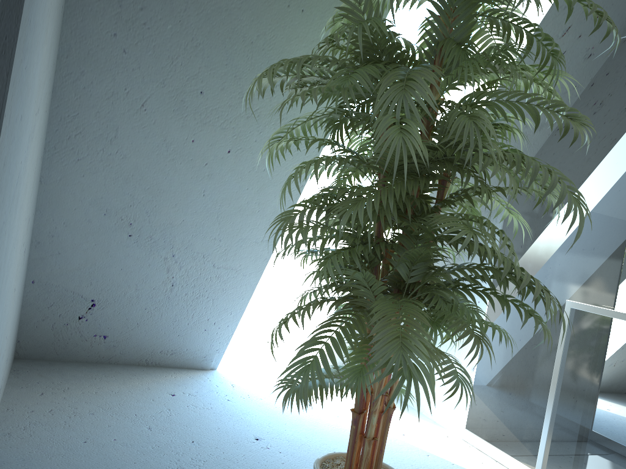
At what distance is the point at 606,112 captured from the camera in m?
2.44

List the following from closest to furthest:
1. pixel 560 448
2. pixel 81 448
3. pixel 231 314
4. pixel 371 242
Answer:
pixel 371 242, pixel 81 448, pixel 560 448, pixel 231 314

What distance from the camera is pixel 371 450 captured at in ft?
5.49

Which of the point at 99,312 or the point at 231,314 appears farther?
the point at 231,314

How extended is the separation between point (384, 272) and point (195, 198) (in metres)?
1.13

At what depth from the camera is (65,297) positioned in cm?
270

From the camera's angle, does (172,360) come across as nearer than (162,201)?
No

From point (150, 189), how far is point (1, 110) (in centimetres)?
155

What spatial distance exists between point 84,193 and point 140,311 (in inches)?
31.9

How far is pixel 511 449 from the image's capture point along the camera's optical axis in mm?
2610

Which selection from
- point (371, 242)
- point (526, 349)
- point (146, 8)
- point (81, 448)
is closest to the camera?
point (371, 242)

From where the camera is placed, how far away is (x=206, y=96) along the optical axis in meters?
2.17

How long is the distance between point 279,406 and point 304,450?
0.54 m

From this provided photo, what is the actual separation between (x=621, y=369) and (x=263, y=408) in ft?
5.49

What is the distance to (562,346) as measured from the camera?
2.30m

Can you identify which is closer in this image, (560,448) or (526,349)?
(560,448)

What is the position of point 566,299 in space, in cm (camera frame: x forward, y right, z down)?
(247, 115, 30)

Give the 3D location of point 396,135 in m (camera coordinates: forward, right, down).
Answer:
(1.24, 0.19, -0.23)

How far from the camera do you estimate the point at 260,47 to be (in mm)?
2091

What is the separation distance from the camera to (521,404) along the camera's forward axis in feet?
8.52

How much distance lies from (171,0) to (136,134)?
1.83 feet

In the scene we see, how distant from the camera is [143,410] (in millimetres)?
2511

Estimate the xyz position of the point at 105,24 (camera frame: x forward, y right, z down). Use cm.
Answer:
(191, -73, -74)
